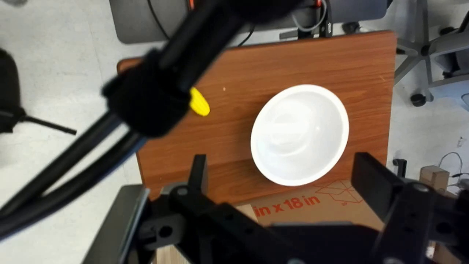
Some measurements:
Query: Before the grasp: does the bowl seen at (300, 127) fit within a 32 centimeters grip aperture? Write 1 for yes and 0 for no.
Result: 1
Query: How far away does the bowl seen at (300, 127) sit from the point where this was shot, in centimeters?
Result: 58.2 centimeters
